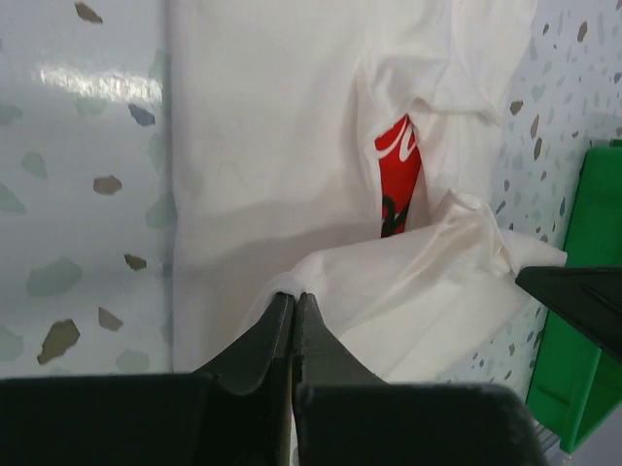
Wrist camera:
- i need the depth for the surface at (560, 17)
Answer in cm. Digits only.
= 31.5
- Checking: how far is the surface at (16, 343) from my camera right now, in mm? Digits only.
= 148
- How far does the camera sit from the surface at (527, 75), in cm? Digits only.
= 30.8
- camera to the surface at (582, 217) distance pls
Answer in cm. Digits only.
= 41.6
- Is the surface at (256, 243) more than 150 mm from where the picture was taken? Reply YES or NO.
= YES
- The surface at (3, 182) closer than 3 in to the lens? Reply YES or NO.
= NO
